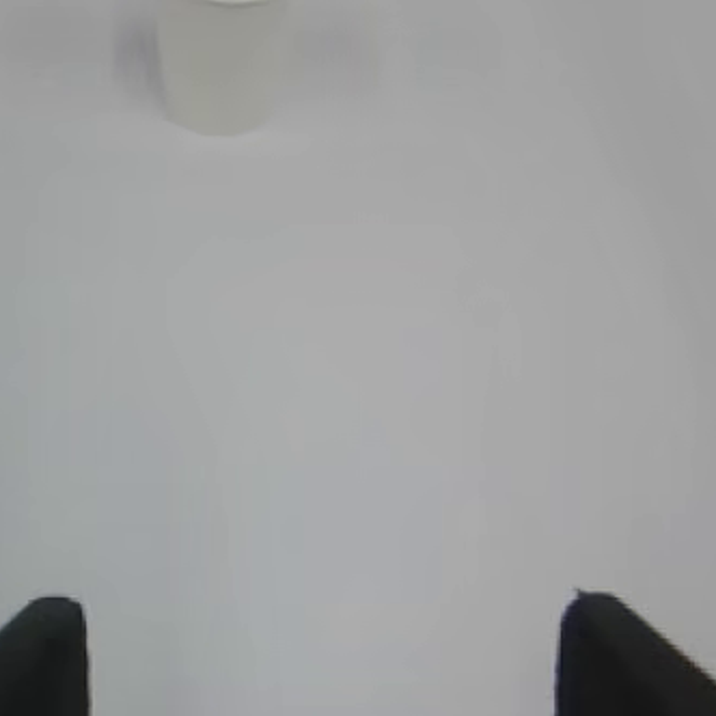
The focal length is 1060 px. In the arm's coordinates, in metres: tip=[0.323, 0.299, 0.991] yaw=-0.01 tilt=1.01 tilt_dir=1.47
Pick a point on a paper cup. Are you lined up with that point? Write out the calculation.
Paper cup: pixel (225, 24)
Going straight down, the gripper lands: below the picture
Gap right in the picture ≈ -0.018 m
Gap up in the picture ≈ 0.354 m
Picture right, in the arm's axes = (cos(yaw), sin(yaw)) = (cos(-0.01), sin(-0.01)) = (1.000, -0.010)
Picture up, in the arm's axes = (-sin(yaw), cos(yaw)) = (0.010, 1.000)
Move = gap right * picture right + gap up * picture up = -0.018 * (1.000, -0.010) + 0.354 * (0.010, 1.000) = (-0.014, 0.354) m
Target = tip + move = (0.323, 0.299) + (-0.014, 0.354) = (0.309, 0.653) m
Distance to move = sqrt((-0.014)^2 + 0.354^2) = 0.354 m
Lined up (within 0.02 m)? 0.354 >= 0.02, so no
